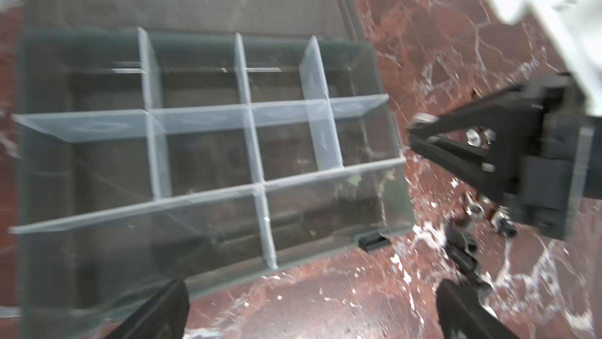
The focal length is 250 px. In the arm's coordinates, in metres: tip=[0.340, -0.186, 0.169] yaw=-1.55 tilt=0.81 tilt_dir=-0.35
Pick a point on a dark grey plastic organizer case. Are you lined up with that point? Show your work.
Dark grey plastic organizer case: pixel (210, 164)
Spot straight below the gripper: (254, 257)
Gap right in the picture ≈ -0.047 m
Gap up in the picture ≈ 0.081 m
Picture right, in the arm's axes = (cos(yaw), sin(yaw)) = (cos(-1.55), sin(-1.55)) = (0.021, -1.000)
Picture up, in the arm's axes = (-sin(yaw), cos(yaw)) = (1.000, 0.021)
Move = gap right × picture right + gap up × picture up = -0.047 × (0.021, -1.000) + 0.081 × (1.000, 0.021) = (0.080, 0.049) m
Target = tip + move = (0.340, -0.186) + (0.080, 0.049) = (0.420, -0.137) m
Length of the move = √(0.080² + 0.049²) = 0.094 m
Lined up (within 0.02 m)? 0.094 ≥ 0.02, so no
